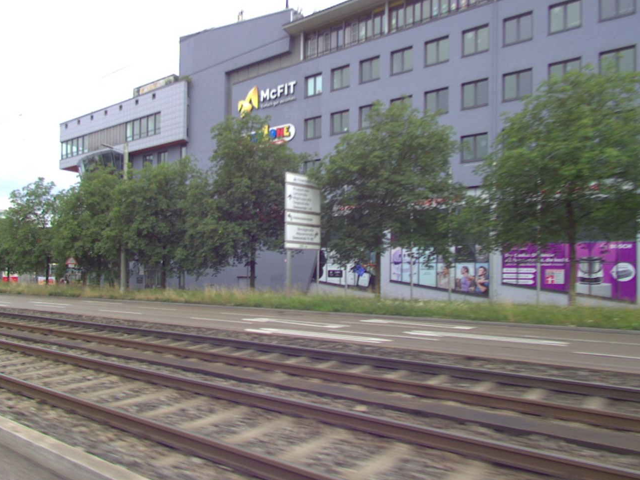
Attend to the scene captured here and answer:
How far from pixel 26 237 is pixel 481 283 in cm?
3760

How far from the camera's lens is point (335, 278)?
40.3m

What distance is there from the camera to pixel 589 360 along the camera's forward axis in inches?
360

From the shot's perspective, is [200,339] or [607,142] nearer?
[200,339]

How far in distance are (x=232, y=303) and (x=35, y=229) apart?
26.5 m

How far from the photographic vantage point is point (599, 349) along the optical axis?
1139 centimetres

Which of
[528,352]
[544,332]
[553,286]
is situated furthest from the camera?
[553,286]

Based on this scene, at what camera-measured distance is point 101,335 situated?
12001mm

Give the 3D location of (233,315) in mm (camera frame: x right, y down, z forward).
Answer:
(-3578, 3016, 20173)

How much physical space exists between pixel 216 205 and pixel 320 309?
9185 millimetres

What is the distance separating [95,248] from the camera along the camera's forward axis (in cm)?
3370

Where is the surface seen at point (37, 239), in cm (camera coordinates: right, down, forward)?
(-2512, -12, 4204)

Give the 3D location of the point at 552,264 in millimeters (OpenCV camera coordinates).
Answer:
(14061, 1503, 32072)

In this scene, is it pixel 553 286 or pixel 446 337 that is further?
pixel 553 286

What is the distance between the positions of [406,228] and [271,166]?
8.19 m

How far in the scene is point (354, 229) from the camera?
83.1 ft

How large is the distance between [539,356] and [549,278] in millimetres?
24614

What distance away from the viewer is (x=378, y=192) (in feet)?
75.3

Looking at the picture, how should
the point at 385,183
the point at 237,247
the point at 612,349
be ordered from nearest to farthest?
the point at 612,349, the point at 385,183, the point at 237,247

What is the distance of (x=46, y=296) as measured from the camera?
36.4 meters

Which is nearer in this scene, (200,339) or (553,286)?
(200,339)

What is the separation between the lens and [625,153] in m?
18.2

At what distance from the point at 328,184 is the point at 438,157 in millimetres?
5296
